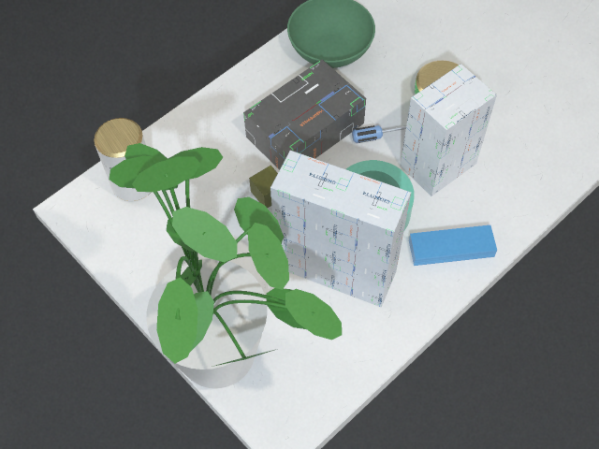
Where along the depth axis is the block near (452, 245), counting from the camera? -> 1.20m
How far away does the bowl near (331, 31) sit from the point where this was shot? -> 1.42m
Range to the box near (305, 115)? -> 1.26m
